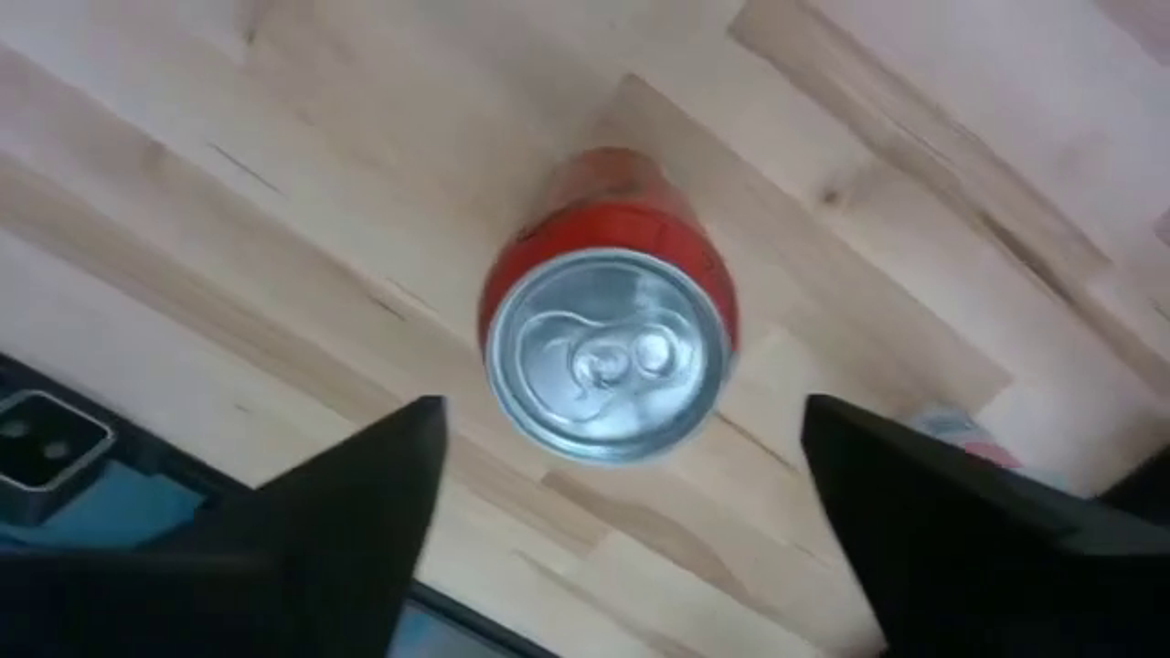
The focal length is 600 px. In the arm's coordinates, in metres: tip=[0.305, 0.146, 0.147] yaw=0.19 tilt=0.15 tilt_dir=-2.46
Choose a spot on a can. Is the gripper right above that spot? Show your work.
Can: at (607, 300)
Spot straight below the gripper: (644, 360)
Offset right in the image ≈ -0.009 m
Offset up in the image ≈ 0.013 m
Image right, in the arm's axes = (cos(yaw), sin(yaw)) = (cos(0.19), sin(0.19)) = (0.982, 0.189)
Image up, in the arm's axes = (-sin(yaw), cos(yaw)) = (-0.189, 0.982)
Move = offset right · image right + offset up · image up = -0.009 · (0.982, 0.189) + 0.013 · (-0.189, 0.982) = (-0.011, 0.011) m
Target = tip + move = (0.305, 0.146) + (-0.011, 0.011) = (0.294, 0.157) m
Distance to move = √((-0.011)² + 0.011²) = 0.016 m
Lined up (within 0.02 m)? 0.016 < 0.02, so yes
